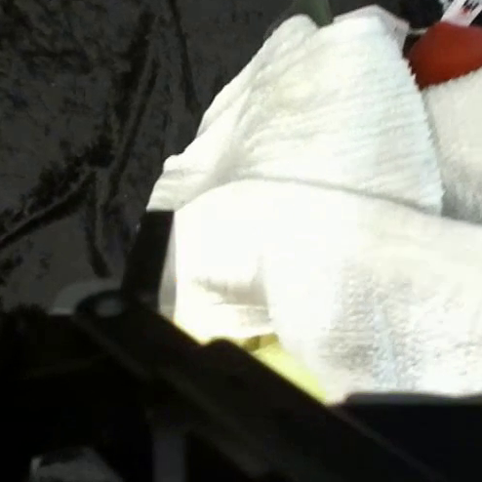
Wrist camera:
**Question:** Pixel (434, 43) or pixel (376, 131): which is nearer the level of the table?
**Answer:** Pixel (434, 43)

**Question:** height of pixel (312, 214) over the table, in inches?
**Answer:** 4.9 inches

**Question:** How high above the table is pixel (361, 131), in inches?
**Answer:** 4.3 inches

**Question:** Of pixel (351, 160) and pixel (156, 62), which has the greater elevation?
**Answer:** Pixel (351, 160)

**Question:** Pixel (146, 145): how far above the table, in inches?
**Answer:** 0.0 inches

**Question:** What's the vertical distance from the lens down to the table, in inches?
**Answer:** 16.1 inches

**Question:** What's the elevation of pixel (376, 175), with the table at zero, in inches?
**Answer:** 4.6 inches

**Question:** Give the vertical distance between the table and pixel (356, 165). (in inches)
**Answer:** 4.5 inches

